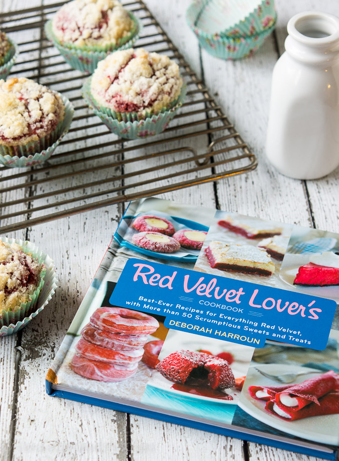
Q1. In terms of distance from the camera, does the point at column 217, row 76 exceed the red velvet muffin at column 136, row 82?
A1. Yes.

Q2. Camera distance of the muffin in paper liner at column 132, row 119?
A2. Approximately 56.5 cm.

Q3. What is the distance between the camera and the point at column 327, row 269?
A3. About 49.3 cm.

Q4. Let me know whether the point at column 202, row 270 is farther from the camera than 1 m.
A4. No.

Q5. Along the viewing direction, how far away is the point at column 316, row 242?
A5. About 51.3 cm.

